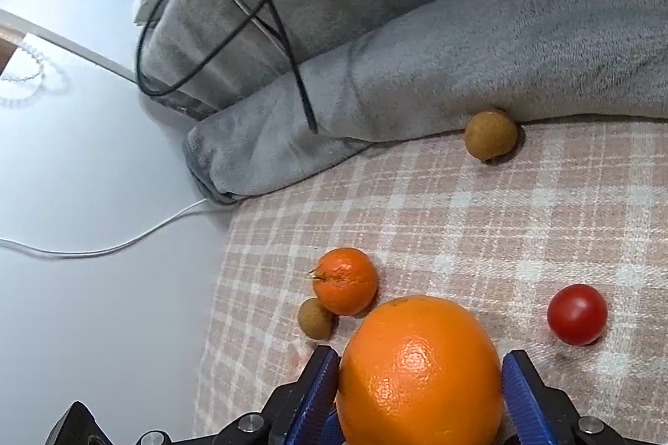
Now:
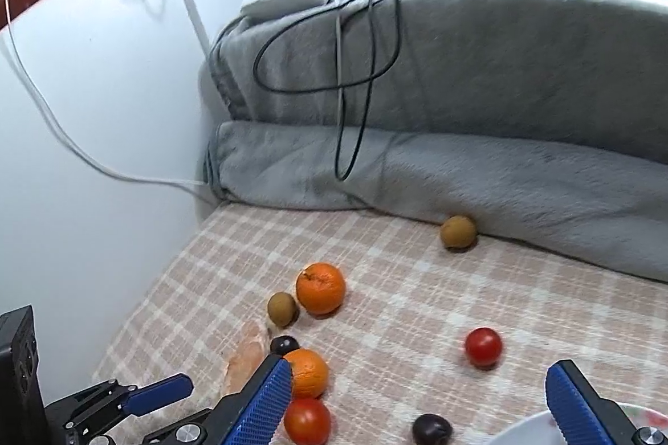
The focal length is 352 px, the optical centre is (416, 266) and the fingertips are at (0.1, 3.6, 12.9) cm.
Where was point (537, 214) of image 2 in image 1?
[594, 71]
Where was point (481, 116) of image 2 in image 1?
out of view
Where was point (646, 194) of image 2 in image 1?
out of view
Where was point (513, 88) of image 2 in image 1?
out of view
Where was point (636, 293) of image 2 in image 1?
out of view
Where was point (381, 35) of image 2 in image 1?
out of view
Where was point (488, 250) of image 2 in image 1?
[543, 145]
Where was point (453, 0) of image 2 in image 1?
out of view
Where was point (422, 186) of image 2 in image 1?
[413, 92]
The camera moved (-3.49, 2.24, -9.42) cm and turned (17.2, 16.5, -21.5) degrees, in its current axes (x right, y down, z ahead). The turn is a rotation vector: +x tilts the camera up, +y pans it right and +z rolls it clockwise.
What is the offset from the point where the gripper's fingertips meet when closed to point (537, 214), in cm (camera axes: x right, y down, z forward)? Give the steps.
In image 1: (594, 71)
Lens distortion: too large to triangulate
Estimated depth ≈ 25.8 cm
Right of the camera ≈ 9.3 cm
Down from the camera ≈ -4.0 cm
From the fingertips = (right, down, depth) - fingertips = (9.3, -4.0, 25.8) - (0.1, 3.6, 12.9) = (9.2, -7.6, 12.9) cm
Between the fingers? no
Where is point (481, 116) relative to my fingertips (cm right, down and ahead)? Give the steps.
In image 1: out of view, so can't triangulate
Estimated depth ≈ 27.8 cm
Right of the camera ≈ 5.6 cm
Down from the camera ≈ -12.8 cm
From the fingertips = (right, down, depth) - fingertips = (5.6, -12.8, 27.8) - (0.1, 3.6, 12.9) = (5.5, -16.4, 14.9) cm
Between the fingers? no
